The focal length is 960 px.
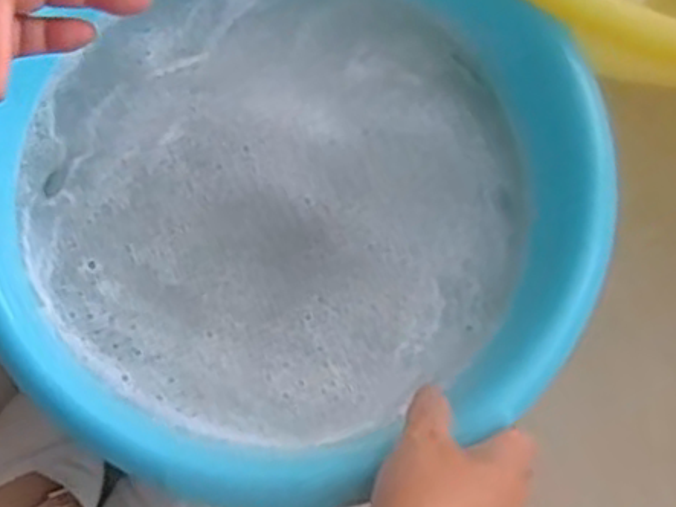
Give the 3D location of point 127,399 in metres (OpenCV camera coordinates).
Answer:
(-0.119, 0.082, 0.537)

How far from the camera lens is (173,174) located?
23.07 inches

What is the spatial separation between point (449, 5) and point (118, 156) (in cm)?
23.2

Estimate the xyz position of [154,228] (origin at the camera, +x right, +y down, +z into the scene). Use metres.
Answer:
(-0.111, -0.015, 0.574)

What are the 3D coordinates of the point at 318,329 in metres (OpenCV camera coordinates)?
(-0.013, 0.044, 0.572)

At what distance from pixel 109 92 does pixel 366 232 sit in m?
0.18

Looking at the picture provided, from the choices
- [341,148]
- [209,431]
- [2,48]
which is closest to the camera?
[2,48]

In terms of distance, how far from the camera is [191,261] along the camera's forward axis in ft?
1.88

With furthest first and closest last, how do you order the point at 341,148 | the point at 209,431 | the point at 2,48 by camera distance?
the point at 341,148
the point at 209,431
the point at 2,48

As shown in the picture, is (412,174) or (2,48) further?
(412,174)

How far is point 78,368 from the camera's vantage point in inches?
21.33

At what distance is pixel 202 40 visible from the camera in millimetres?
613

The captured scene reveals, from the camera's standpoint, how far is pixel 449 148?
2.020 feet

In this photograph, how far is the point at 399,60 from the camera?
24.63 inches

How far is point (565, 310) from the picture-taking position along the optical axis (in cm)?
53.7

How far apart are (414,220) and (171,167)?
153 millimetres

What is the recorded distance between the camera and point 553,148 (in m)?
0.59

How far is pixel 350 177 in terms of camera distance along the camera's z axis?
60.0 centimetres

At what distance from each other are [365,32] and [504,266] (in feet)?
0.57

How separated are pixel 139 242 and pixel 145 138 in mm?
68

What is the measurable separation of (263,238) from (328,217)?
0.140 feet

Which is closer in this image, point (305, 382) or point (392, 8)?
point (305, 382)
